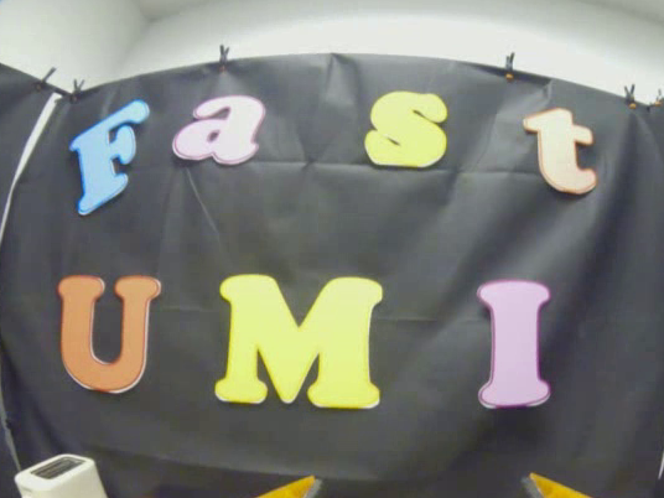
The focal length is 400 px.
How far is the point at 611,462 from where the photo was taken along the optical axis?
60.7cm

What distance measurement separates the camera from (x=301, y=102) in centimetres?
97.6

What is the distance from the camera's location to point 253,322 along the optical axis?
33.19 inches

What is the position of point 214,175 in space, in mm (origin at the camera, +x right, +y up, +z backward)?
(-294, 217, -946)

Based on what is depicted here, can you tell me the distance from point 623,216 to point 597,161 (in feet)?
0.60

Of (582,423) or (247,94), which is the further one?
(247,94)

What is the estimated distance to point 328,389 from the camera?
0.78 metres

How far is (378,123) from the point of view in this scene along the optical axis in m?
0.94

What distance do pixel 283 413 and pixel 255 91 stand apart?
0.93 m

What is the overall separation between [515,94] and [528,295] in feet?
2.14

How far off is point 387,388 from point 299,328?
0.23 metres

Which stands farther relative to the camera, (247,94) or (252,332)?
(247,94)

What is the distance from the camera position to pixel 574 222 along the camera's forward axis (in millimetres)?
803

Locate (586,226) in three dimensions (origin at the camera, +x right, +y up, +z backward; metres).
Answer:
(0.575, 0.087, -0.791)

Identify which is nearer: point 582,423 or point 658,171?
point 582,423

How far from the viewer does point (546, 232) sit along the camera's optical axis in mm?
811

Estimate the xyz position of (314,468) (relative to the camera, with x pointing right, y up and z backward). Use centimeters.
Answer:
(-6.2, -51.4, -71.6)

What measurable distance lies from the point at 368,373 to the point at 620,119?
105.3 centimetres

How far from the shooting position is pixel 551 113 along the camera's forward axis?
2.963 ft

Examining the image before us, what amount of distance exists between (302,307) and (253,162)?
420 mm

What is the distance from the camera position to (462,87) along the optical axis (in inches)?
37.91
